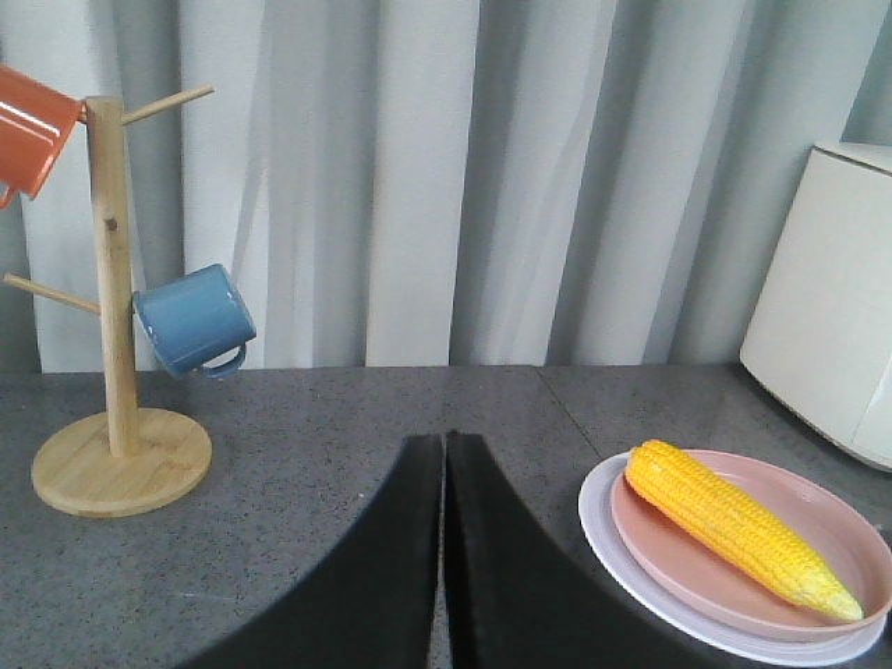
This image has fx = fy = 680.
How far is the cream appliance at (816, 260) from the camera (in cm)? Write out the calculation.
Real size ≈ 30.7 cm
Endpoints: (816, 147), (816, 428)
Size in pixels = 428 − 147 = 281 px
Distance from the camera = focal length × real size ÷ size in pixels = 680 × 30.7 ÷ 281 = 74.3 cm
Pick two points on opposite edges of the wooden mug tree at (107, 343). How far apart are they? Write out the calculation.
Real size ≈ 29.3 cm
Endpoints: (107, 516), (109, 96)
Size in pixels = √((109 − 107)² + (516 − 96)²) = 420 px
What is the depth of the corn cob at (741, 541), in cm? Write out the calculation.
Real size ≈ 4.8 cm
Endpoints: (727, 561), (765, 507)
Size in pixels = √((765 − 727)² + (561 − 507)²) = 66 px
Distance from the camera = focal length × real size ÷ size in pixels = 680 × 4.8 ÷ 66 = 49.5 cm
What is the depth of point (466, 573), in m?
0.075
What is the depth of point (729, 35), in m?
0.692
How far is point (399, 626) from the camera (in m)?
0.062
